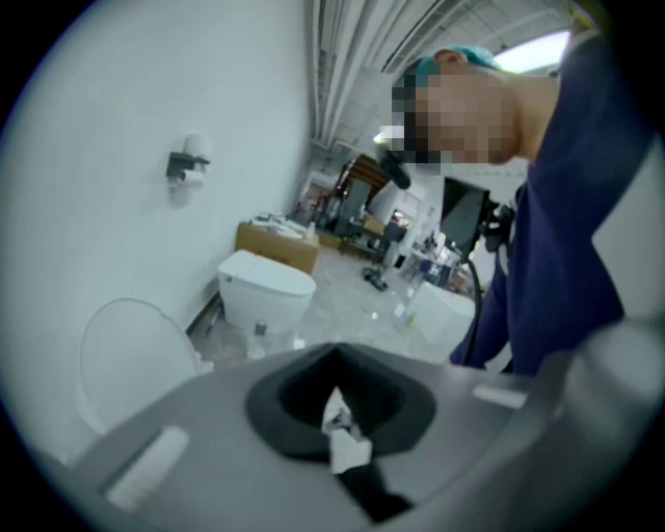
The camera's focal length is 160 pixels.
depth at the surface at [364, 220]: 12.3 feet
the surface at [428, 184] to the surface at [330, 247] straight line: 9.9 feet
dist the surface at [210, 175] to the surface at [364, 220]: 11.4 feet
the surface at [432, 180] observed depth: 10.9 feet
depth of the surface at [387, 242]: 13.2 feet
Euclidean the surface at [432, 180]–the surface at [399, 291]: 9.7 feet
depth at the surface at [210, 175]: 2.1 feet
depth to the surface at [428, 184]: 11.1 feet
